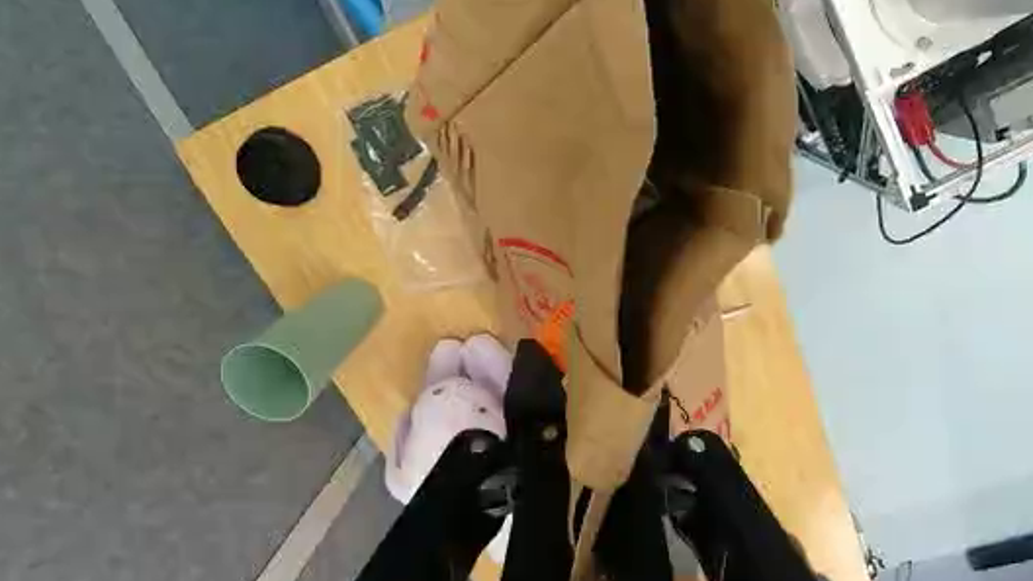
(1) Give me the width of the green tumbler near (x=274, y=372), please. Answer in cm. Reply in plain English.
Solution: The green tumbler near (x=274, y=372) is roughly 7.9 centimetres across.
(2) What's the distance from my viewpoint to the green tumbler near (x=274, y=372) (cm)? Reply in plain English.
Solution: In camera coordinates, the green tumbler near (x=274, y=372) has a depth of 49.1 centimetres.
